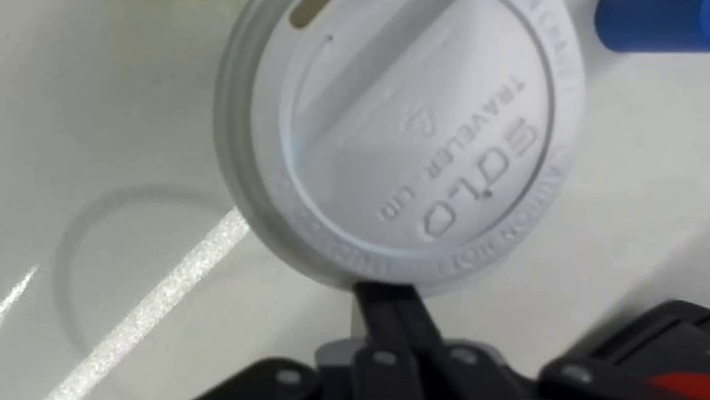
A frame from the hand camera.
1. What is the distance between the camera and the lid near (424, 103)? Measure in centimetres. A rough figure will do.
15
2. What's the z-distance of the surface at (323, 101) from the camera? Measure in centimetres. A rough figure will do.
15
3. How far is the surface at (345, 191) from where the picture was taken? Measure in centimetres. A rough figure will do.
15
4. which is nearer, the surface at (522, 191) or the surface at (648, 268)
surface at (522, 191)
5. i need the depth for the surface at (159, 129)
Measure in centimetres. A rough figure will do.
27
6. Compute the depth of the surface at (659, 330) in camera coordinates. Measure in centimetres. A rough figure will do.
31
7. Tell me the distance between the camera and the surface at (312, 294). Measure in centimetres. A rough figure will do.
30
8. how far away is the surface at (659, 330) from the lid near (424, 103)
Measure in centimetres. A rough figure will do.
21
